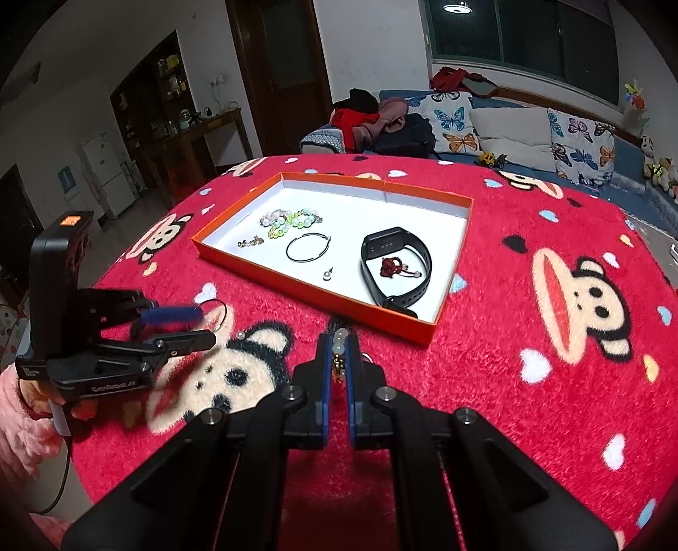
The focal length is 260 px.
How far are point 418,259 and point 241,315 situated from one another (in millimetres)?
180

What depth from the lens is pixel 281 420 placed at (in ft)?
0.230

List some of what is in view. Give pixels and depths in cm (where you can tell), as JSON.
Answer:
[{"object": "pearl stud", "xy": [327, 276], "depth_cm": 24.9}, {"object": "black smart band", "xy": [398, 271]}, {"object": "beaded chain", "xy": [339, 352]}, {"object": "silver hoop", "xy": [308, 247]}, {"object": "red monkey-print blanket", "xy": [530, 339], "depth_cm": 16.8}, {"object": "orange tray", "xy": [339, 303], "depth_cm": 20.0}]

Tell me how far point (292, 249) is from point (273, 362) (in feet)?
0.450

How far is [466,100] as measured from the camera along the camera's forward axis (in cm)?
123.6

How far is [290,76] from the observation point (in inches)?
72.98

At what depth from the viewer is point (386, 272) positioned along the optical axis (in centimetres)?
23.5

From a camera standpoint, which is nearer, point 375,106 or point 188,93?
point 375,106

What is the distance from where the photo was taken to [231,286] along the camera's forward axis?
0.262m

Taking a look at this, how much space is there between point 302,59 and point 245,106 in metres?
0.731

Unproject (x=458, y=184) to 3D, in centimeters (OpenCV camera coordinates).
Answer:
(18.4, -14.2, 35.5)

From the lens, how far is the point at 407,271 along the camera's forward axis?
23.1cm

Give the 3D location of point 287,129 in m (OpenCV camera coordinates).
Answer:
(-0.515, -1.464, 2.252)

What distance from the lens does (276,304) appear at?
0.771ft

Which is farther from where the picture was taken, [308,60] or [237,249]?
[308,60]

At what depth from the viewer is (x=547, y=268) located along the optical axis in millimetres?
213

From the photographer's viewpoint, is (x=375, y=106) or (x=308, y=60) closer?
(x=375, y=106)

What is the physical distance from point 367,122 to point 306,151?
0.400 meters
